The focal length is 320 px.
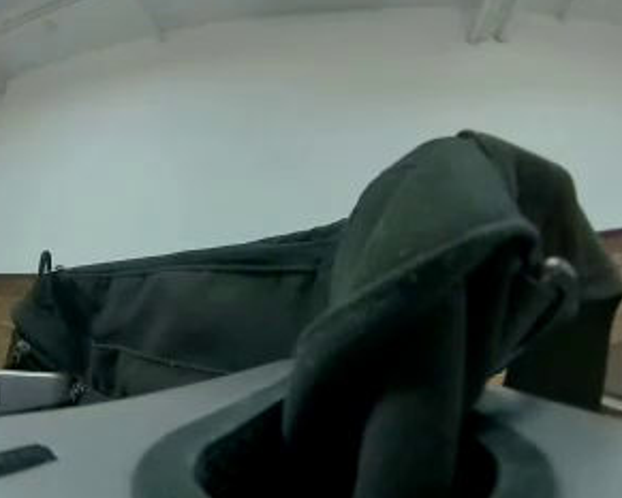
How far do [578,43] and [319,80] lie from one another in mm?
1800

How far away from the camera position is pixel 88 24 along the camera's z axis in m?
1.652

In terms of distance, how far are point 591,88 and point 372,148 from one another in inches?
59.46

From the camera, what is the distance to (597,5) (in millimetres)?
1313

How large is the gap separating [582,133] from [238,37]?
2157 mm

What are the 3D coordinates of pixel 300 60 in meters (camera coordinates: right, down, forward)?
(-0.080, -1.063, 1.642)

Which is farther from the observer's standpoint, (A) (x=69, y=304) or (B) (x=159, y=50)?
(B) (x=159, y=50)

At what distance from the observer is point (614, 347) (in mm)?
1253

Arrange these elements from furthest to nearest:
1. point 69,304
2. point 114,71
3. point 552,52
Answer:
point 114,71, point 552,52, point 69,304

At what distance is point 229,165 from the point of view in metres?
1.597

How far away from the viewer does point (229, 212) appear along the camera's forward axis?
156.3 centimetres

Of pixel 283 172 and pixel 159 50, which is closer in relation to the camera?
pixel 283 172

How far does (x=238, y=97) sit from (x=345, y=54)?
65.6 cm

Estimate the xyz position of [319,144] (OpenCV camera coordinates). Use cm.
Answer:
(3.7, -52.5, 155.7)

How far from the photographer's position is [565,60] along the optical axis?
4.750 feet

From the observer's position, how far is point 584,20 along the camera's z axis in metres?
1.461

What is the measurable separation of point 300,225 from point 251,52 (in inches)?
43.41

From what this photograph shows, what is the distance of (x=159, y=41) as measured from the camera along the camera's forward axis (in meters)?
1.793

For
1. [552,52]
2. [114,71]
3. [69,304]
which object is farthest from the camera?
[114,71]

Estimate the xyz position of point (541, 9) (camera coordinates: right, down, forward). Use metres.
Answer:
(1.526, -1.583, 1.462)

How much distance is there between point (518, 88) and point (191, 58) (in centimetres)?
197.8

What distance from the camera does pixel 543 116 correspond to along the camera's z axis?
56.28 inches
